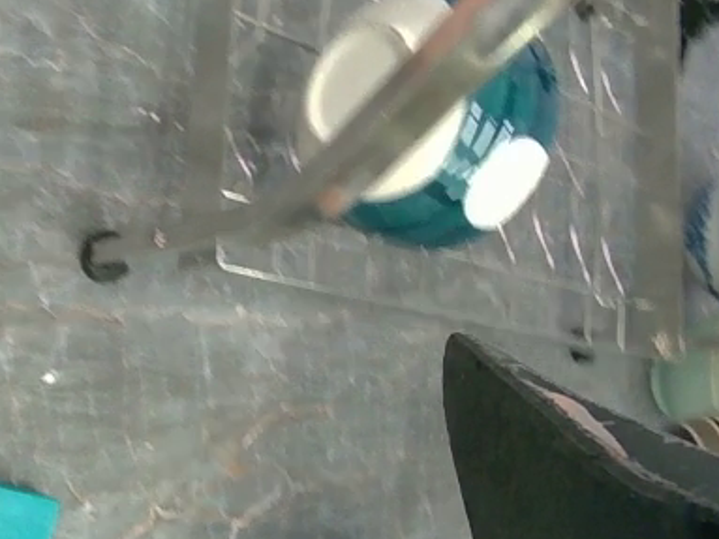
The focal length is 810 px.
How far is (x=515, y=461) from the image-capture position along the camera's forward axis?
119 mm

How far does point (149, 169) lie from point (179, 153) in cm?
2.0

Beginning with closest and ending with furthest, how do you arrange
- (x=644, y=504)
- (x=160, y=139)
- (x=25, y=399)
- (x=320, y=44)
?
(x=644, y=504), (x=25, y=399), (x=160, y=139), (x=320, y=44)

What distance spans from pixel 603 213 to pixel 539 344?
0.440ft

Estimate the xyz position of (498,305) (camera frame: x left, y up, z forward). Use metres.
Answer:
(-0.087, -0.023, 0.551)

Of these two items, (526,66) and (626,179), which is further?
(626,179)

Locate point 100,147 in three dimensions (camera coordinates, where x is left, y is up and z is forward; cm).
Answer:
(11.8, 5.5, 35.3)

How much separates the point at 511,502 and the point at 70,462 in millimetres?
262

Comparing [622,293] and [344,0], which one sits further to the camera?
[622,293]

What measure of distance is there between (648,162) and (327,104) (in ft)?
1.35

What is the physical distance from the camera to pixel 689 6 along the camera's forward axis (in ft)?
2.30

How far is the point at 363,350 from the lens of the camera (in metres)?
0.46

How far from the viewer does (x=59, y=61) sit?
0.34 metres

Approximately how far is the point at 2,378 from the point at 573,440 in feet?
0.90

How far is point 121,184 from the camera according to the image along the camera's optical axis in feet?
1.18

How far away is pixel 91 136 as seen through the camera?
0.35 meters

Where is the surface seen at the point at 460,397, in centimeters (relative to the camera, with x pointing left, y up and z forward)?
(-1.6, -2.2, 14.3)

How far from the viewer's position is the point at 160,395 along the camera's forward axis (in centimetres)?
36.7

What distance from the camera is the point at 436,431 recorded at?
1.639 ft

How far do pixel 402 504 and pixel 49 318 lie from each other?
0.782 feet

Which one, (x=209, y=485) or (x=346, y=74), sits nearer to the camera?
(x=346, y=74)

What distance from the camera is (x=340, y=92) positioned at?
34.6cm

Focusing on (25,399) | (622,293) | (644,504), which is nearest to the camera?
(644,504)
